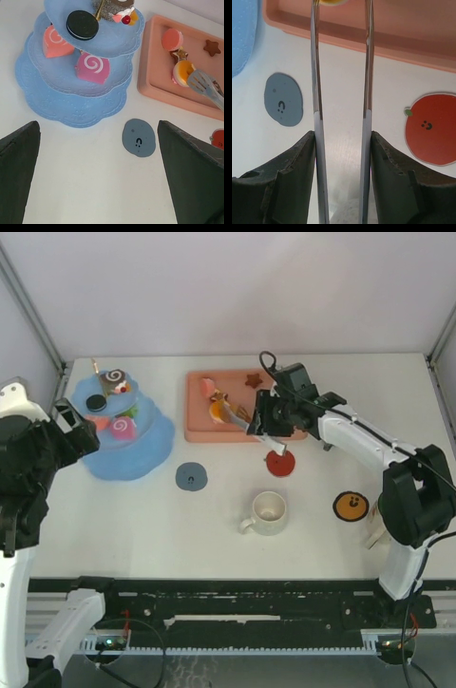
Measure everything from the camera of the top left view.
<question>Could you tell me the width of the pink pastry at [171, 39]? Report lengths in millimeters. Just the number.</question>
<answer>57</answer>
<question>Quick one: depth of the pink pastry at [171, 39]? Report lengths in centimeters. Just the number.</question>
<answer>58.4</answer>
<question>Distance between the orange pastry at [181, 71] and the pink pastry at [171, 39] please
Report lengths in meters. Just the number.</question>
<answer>0.093</answer>
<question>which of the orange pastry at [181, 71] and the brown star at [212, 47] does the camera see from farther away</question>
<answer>brown star</answer>
